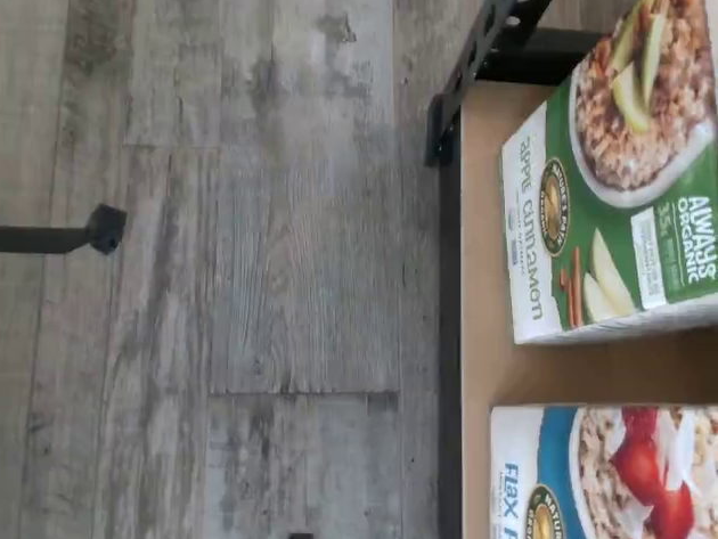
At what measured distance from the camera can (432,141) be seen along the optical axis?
1.639ft

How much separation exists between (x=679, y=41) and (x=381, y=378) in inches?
11.87

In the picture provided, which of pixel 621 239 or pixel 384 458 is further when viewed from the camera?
pixel 384 458

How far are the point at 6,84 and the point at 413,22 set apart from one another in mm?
307

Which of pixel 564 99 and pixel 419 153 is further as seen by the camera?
pixel 419 153

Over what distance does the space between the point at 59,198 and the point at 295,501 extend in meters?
0.268

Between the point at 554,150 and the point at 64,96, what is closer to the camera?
the point at 554,150

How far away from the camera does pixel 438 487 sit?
1.548 ft

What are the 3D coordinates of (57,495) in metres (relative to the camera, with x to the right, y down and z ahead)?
(-0.196, 0.147, 0.451)

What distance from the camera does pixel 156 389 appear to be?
470mm

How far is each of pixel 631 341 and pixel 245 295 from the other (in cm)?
25.8

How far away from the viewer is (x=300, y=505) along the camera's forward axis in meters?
0.461

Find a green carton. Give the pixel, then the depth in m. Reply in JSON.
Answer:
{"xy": [617, 189], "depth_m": 0.285}

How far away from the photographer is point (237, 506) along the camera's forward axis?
0.457m

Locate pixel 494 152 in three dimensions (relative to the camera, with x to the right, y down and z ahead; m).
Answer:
(0.087, -0.075, 0.441)

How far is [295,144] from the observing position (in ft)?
1.694

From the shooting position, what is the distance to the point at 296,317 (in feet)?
1.602

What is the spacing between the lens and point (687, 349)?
424 millimetres
